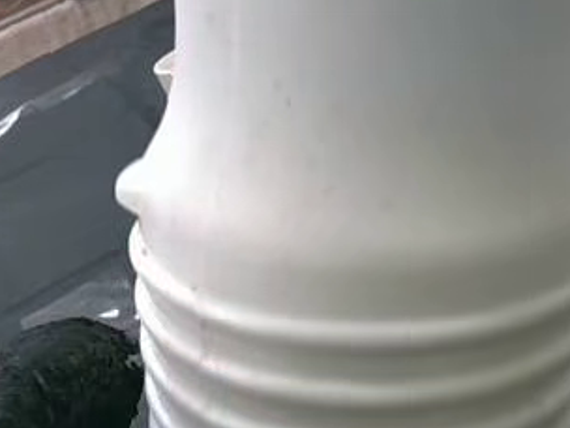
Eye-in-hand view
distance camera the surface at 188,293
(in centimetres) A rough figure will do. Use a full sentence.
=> The z-distance from the camera to the surface at 188,293 is 7 centimetres.
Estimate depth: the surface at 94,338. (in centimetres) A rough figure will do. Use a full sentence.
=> Looking through the camera, the surface at 94,338 is about 9 centimetres away.
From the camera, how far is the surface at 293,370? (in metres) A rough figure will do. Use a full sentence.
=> The range from the camera to the surface at 293,370 is 0.07 metres.
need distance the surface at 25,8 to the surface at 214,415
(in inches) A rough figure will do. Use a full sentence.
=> The distance separating the surface at 25,8 and the surface at 214,415 is roughly 45 inches.
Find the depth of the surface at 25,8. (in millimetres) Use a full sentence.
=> In this image, the depth of the surface at 25,8 is roughly 1105 millimetres.
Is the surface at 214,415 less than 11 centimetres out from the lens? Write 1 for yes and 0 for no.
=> 1
